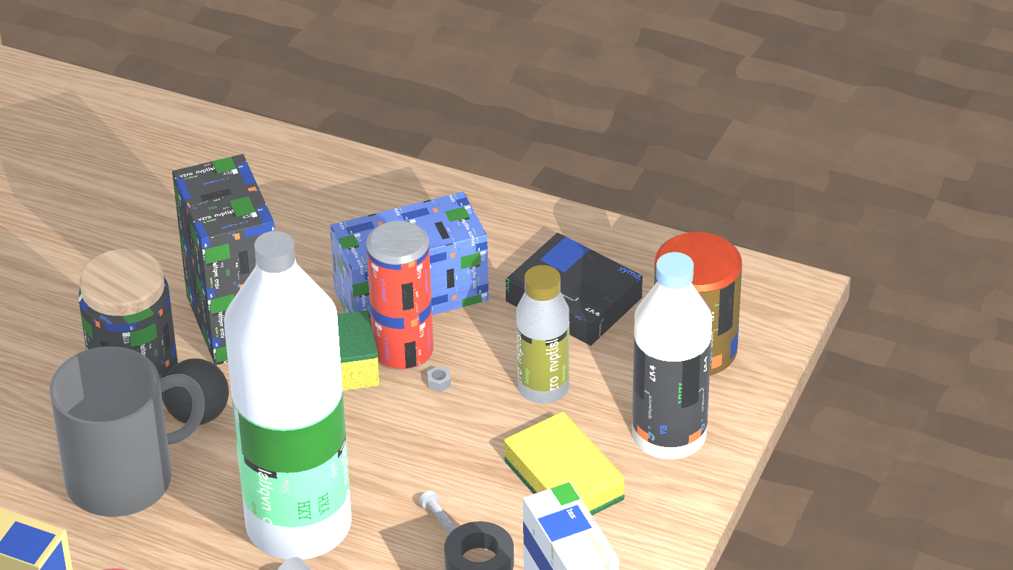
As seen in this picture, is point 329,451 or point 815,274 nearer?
point 329,451

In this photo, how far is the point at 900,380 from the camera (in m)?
3.915

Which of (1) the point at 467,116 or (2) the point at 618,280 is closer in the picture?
(2) the point at 618,280

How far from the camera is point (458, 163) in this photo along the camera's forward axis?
4229mm

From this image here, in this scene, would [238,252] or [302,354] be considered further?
[238,252]

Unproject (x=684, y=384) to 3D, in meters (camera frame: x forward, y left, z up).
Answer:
(2.532, -0.147, -0.082)

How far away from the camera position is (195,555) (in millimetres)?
2521

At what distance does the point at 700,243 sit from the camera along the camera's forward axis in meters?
2.624

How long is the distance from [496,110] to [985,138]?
0.680m

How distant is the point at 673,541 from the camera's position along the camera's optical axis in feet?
8.286

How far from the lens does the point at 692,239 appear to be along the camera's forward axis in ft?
8.619

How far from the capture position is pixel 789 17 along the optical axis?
175.19 inches

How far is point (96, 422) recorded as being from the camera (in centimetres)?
247.9

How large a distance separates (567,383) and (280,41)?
1.870 meters

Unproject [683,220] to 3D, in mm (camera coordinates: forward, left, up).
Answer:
(4138, -238, 86)

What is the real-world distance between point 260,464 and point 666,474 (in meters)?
0.356

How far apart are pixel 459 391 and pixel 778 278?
315mm
